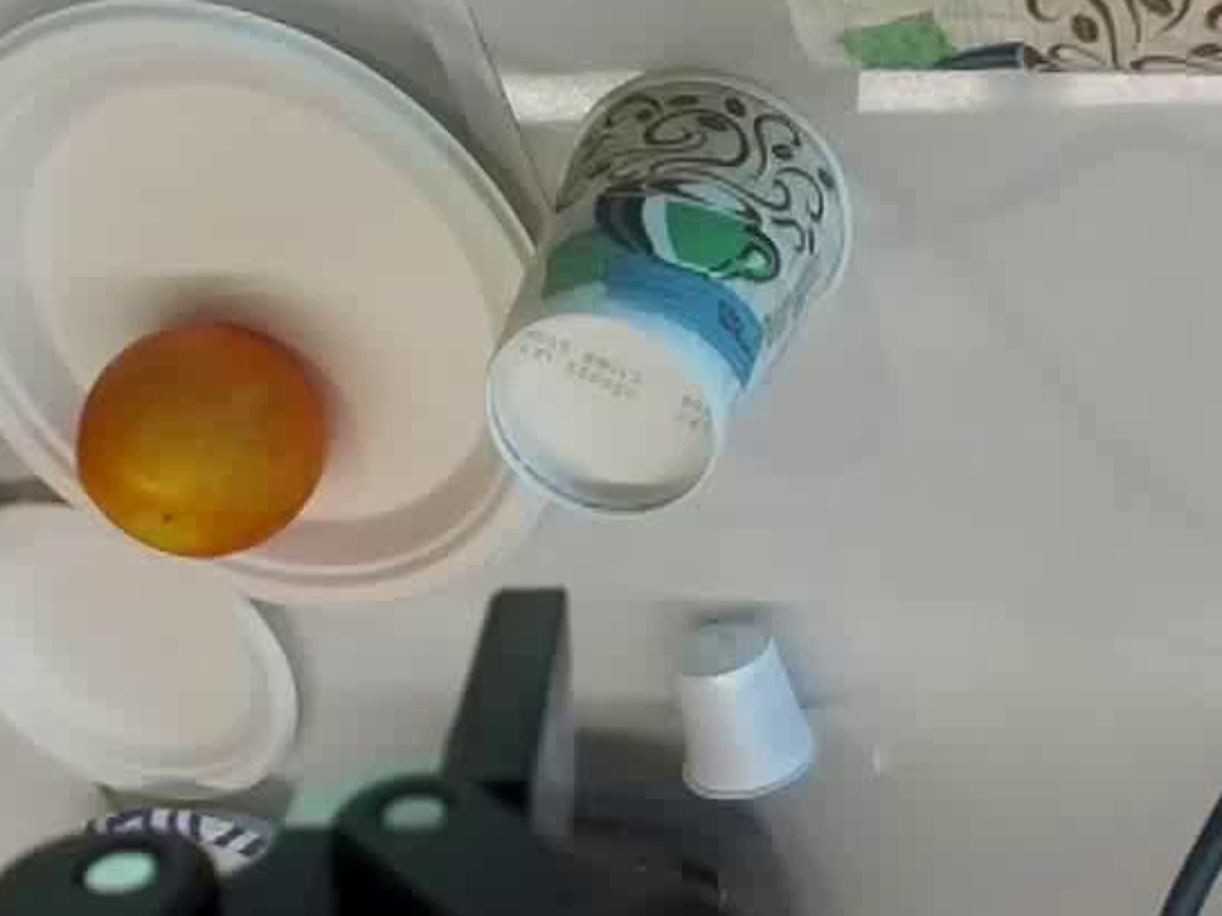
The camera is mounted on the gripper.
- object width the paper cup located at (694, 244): 6.8 centimetres
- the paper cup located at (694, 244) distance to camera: 41.6 centimetres
